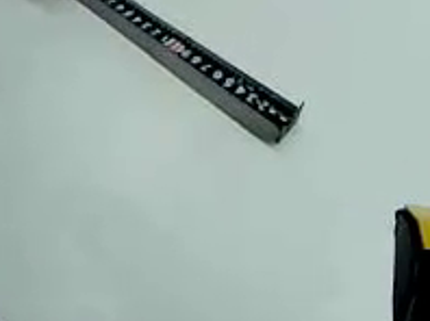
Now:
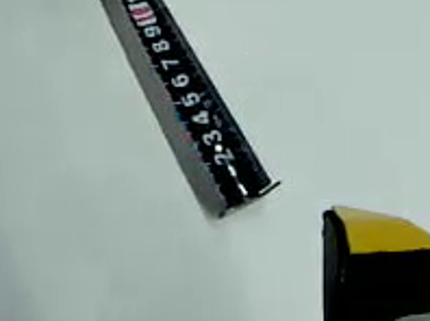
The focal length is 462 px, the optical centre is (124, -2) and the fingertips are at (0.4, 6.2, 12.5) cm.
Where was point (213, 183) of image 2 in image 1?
[265, 121]
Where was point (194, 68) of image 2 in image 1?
[221, 64]
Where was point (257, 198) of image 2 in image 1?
[294, 120]
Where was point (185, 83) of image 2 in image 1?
[221, 75]
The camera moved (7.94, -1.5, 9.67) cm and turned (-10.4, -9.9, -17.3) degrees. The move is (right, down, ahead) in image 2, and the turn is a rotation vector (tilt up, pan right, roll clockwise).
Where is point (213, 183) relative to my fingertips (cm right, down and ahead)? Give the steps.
In image 1: (265, 121)
Lens distortion: large, but it has little effect on this depth
Corrected for the turn = (265, 121) rotated by (10.4, 9.9, 17.3) degrees = (316, 89)
Shift in x = 316 - 213 = 103 px
Pixels from centre = 316 - 124 = 192 px
Depth = (focal length · move right - pixels from centre · move ahead) / shift = (462 · 7.94 - 192 · 9.67) / 103 = (3668.28 - 1856.64) / 103 = 1811.64 / 103 = 17.6 cm
Right of the camera ≈ 3.6 cm
Down from the camera ≈ 7.6 cm
From the fingertips = (right, down, depth) - fingertips = (3.6, 7.6, 17.6) - (0.4, 6.2, 12.5) = (3.2, 1.4, 5.1) cm
Would the fingertips close on that exact spot? no
